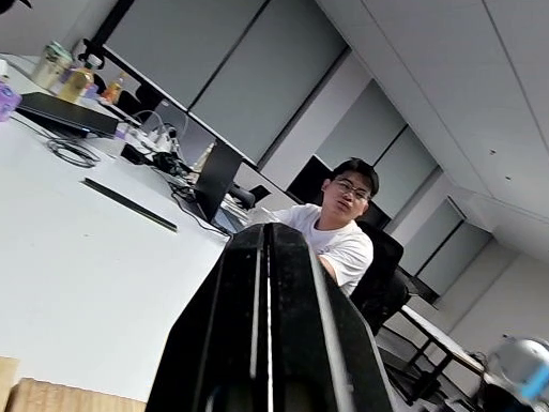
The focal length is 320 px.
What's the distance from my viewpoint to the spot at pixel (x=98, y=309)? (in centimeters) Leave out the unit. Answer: 35.3
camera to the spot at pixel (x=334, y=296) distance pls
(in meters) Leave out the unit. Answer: 0.065
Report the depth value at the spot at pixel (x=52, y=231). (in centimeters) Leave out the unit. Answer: 42.2
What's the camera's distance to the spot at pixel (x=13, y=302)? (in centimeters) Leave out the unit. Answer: 28.4
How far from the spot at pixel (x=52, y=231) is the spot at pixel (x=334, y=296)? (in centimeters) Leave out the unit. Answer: 47.2
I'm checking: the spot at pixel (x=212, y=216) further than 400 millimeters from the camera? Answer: Yes.
